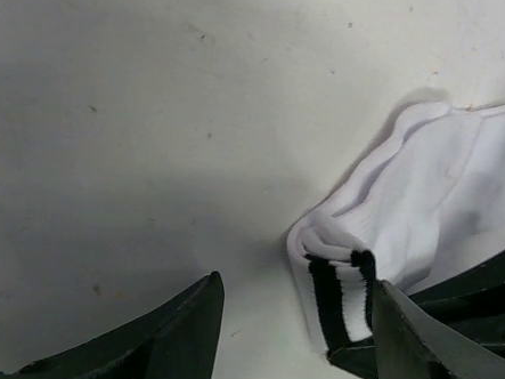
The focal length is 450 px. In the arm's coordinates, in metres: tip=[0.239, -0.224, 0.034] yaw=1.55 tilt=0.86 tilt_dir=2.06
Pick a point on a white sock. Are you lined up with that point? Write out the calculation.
White sock: pixel (453, 198)
Where the gripper would land if lowered straight down: (249, 258)
Gap right in the picture ≈ 0.144 m
Gap up in the picture ≈ -0.018 m (measured parallel to the ground, though from here the point appears above the landing spot)
Picture right, in the arm's axes = (cos(yaw), sin(yaw)) = (cos(1.55), sin(1.55)) = (0.021, 1.000)
Picture up, in the arm's axes = (-sin(yaw), cos(yaw)) = (-1.000, 0.021)
Move = gap right * picture right + gap up * picture up = 0.144 * (0.021, 1.000) + (-0.018) * (-1.000, 0.021) = (0.021, 0.144) m
Target = tip + move = (0.239, -0.224) + (0.021, 0.144) = (0.260, -0.080) m
Distance to move = sqrt(0.021^2 + 0.144^2) = 0.146 m
Lined up (within 0.02 m)? 0.146 >= 0.02, so no
